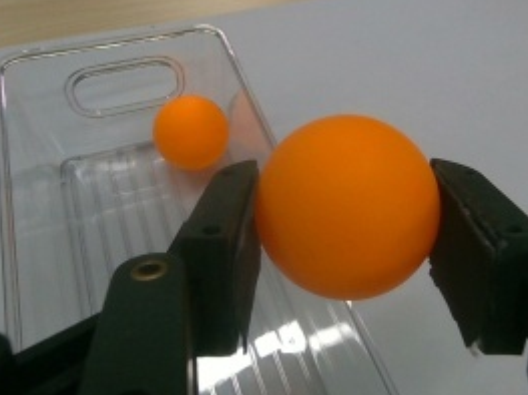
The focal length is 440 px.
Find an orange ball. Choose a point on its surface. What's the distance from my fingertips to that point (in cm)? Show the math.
Where the fingertips would meet: pixel (338, 197), depth ≈ 11.4 cm
Orange ball: pixel (346, 205), depth ≈ 7.0 cm
Ahead = object depth − fingertip depth = 7.0 − 11.4 = -4.4 cm
Right of the fingertips ≈ -0.2 cm
Down from the fingertips ≈ -0.2 cm
Total distance = √(ahead² + right² + down²) = √((-4.4)² + (-0.2)² + (-0.2)²) = 4.4 cm
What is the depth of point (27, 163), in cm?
23.6
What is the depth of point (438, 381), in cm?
20.1
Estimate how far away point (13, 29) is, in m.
0.332
